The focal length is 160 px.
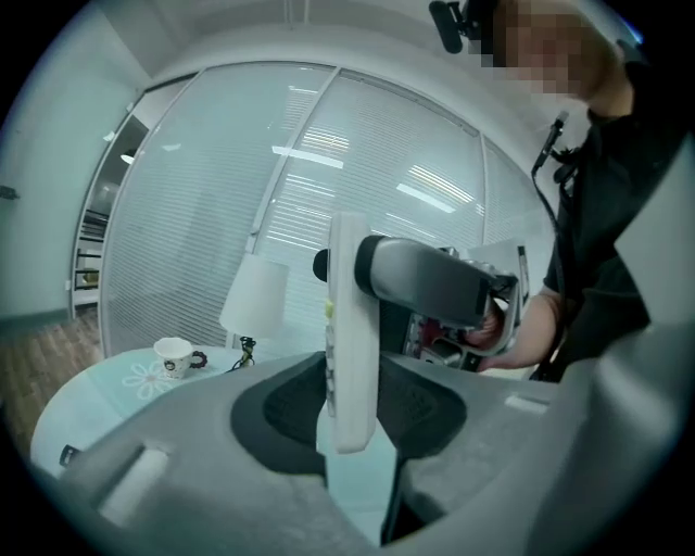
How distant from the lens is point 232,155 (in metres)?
0.56

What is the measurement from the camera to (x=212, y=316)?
1.831 ft

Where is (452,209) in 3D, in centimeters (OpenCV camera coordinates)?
(54.6, -33.9, 72.4)

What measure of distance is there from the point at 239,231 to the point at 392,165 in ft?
2.41

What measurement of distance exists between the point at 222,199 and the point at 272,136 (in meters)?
0.37

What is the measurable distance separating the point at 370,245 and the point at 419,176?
863 millimetres

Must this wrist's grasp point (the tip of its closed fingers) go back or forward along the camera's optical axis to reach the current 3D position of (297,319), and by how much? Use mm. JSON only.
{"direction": "forward", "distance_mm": 510}

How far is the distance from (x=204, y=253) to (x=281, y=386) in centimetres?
76.0

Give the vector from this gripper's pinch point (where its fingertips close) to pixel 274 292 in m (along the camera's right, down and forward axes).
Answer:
(-0.169, -0.013, 0.239)

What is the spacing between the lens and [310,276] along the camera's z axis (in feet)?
2.06

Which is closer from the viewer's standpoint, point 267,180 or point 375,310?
point 375,310

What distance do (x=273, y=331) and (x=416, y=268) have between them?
372 millimetres

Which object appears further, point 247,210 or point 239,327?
point 247,210

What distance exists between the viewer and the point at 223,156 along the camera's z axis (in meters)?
0.55

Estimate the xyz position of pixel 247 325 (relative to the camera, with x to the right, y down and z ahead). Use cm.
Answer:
(-20.9, 10.7, 30.8)

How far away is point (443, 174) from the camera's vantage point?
0.72 metres

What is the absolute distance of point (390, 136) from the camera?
67.3 centimetres

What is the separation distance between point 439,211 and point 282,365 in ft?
2.89

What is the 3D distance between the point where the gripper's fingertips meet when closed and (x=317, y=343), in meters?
0.58

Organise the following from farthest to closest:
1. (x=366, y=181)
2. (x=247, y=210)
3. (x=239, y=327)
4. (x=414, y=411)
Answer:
(x=366, y=181) → (x=247, y=210) → (x=239, y=327) → (x=414, y=411)

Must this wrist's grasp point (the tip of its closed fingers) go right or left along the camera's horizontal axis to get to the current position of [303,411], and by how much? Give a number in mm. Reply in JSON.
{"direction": "left", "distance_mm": 29}

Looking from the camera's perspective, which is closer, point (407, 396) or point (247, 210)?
point (407, 396)

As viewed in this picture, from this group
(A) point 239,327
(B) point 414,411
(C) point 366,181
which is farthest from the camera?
(C) point 366,181

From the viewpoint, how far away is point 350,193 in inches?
25.39

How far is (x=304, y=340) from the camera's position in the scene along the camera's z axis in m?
0.62

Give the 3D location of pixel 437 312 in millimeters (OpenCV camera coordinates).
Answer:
(41, 17, 68)

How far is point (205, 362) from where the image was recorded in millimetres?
348
